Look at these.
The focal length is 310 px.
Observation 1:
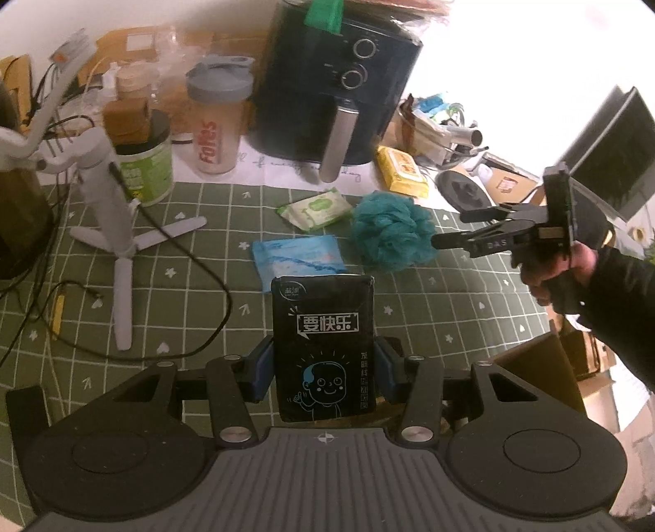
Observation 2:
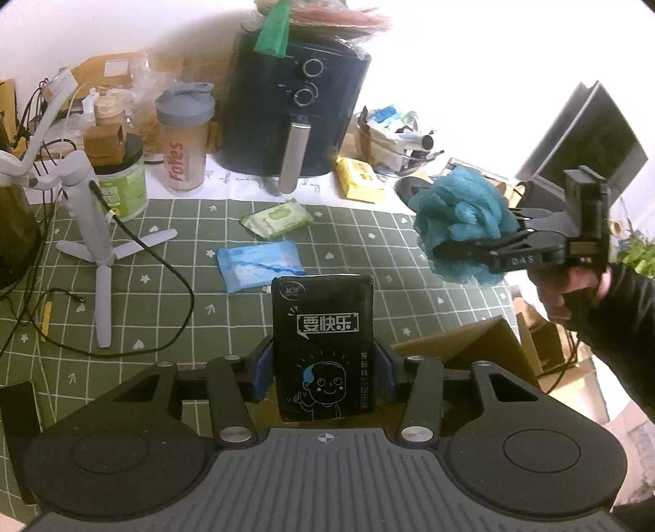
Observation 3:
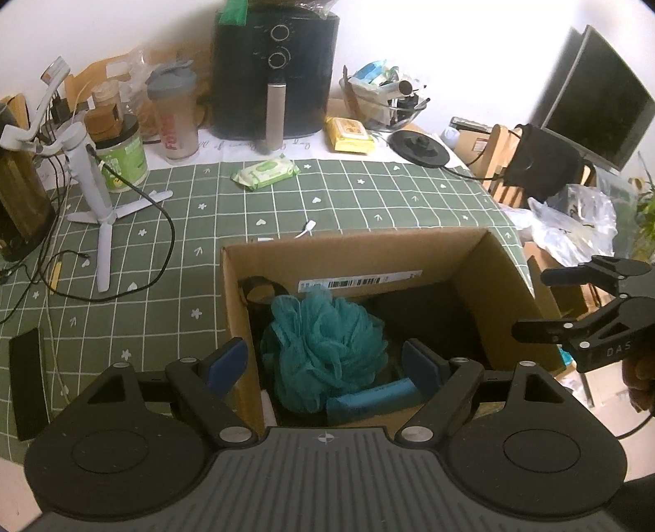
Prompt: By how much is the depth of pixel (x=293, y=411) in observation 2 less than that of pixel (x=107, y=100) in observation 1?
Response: 12.0 in

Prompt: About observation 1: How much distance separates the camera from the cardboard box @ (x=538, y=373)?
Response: Around 10.8 in

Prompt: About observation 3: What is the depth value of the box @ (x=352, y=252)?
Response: Around 10.3 in

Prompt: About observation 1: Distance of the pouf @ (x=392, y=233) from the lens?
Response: Around 15.2 in

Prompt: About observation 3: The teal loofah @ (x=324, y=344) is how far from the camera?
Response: Around 9.7 in

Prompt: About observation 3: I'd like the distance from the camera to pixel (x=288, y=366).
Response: Around 9.4 in

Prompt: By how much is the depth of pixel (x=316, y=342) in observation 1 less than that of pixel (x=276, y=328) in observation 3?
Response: 4.7 in

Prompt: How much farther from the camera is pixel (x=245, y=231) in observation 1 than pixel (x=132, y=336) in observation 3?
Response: 4.0 in

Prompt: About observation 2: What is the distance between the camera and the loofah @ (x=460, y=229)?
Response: Around 10.7 in

